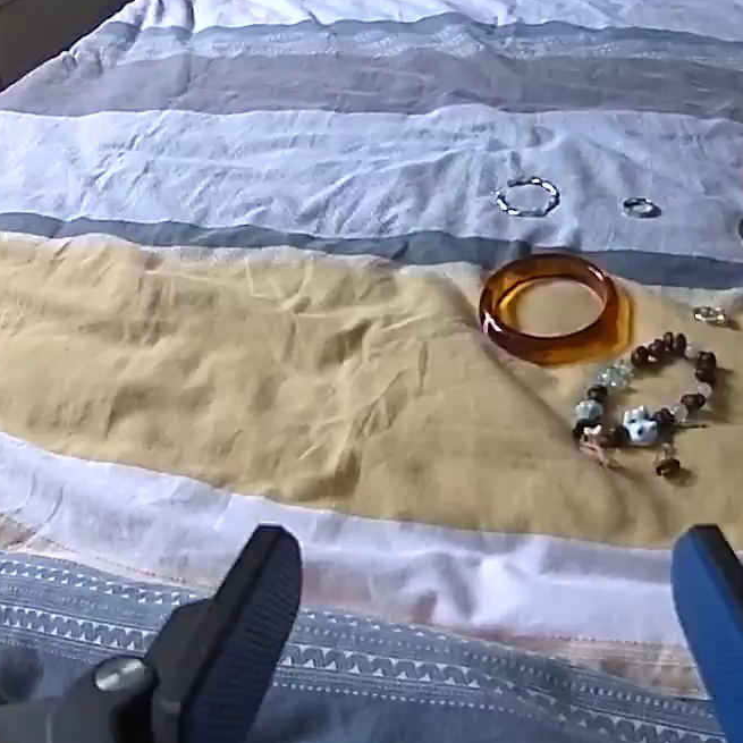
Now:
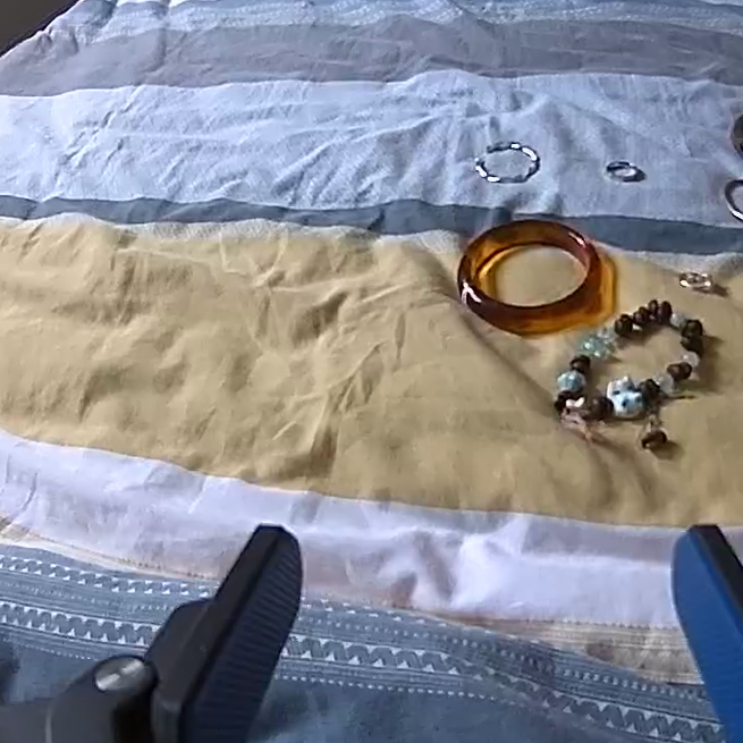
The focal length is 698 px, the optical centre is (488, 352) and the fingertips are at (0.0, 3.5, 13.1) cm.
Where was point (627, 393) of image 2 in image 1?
[643, 422]
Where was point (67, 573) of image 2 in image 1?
[93, 583]
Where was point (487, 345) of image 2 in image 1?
[507, 373]
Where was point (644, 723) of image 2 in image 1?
[656, 737]
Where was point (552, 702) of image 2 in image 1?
[568, 716]
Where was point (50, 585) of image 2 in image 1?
[76, 594]
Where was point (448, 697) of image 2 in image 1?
[469, 709]
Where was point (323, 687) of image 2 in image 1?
[347, 699]
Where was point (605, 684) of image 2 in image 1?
[619, 699]
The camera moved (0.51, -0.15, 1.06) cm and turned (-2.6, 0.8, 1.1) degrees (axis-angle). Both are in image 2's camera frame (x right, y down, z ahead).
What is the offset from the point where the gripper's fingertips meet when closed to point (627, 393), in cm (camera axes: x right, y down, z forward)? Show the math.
Same point in image 1: (643, 422)
Lens distortion: small
Without the rotation = (643, 422) rotated by (2.6, -0.8, -1.1) degrees = (633, 387)
Parallax in x = 633 - 627 = 6 px, too small to triangulate
Depth ≈ 29.7 cm
Right of the camera = (x - centre x) · depth / focal length = (627 - 488) · 29.7 / 698 = 5.9 cm
Down from the camera = (y - centre y) · depth / focal length = (393 - 352) · 29.7 / 698 = 1.7 cm
Offset = (right, down, depth) - fingertips = (5.9, 1.7, 29.7) - (0.0, 3.5, 13.1) = (5.9, -1.8, 16.6) cm
Would the fingertips close on that exact spot? no
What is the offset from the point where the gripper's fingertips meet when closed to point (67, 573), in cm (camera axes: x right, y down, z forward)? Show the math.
Same point in image 1: (93, 583)
Lens distortion: too large to triangulate
Depth ≈ 23.4 cm
Right of the camera ≈ -17.0 cm
Down from the camera ≈ 8.9 cm
Offset = (right, down, depth) - fingertips = (-17.0, 8.9, 23.4) - (0.0, 3.5, 13.1) = (-17.0, 5.4, 10.3) cm
Would the fingertips close on that exact spot? no
